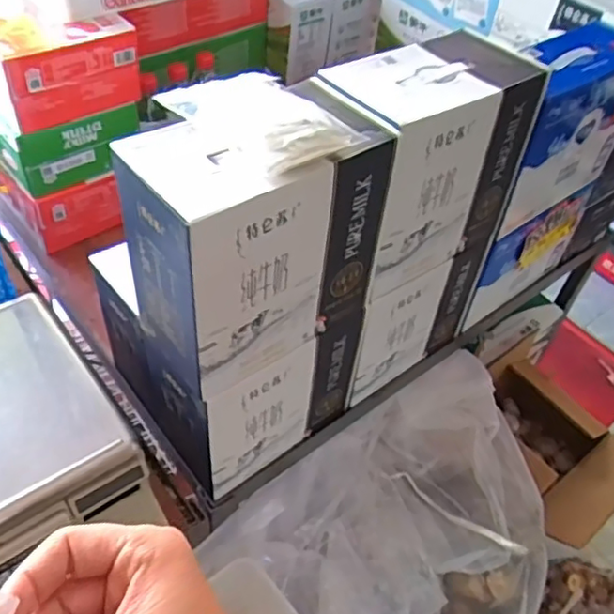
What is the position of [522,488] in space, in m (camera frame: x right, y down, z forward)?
(0.314, 0.265, 0.919)

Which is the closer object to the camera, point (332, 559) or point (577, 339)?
point (332, 559)

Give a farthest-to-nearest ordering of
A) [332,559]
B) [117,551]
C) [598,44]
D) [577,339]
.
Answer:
[577,339], [332,559], [598,44], [117,551]

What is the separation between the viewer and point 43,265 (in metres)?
1.005

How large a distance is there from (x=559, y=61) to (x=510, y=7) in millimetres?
276

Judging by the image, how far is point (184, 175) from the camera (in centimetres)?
51.1

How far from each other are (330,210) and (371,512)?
1.829 feet

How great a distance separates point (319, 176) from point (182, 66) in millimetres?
617

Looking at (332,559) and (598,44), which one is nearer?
(598,44)

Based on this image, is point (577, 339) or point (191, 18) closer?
point (191, 18)

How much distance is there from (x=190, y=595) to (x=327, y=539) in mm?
641

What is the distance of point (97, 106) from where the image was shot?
0.930m

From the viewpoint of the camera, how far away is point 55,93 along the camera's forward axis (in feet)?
2.887

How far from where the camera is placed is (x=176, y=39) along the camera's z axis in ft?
3.516

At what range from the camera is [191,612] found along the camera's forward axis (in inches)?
10.04

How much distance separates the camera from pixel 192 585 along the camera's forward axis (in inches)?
10.52

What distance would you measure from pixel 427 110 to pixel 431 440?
57.7cm

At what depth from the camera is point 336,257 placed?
0.601 meters

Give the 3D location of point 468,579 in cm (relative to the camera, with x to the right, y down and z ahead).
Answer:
(24.2, 40.9, 94.6)

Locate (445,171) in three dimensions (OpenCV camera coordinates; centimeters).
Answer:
(13.9, -13.6, 63.2)

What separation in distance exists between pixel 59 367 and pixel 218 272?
0.287 m

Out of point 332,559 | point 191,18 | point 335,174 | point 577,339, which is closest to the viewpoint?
point 335,174

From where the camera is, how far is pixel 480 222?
29.40 inches
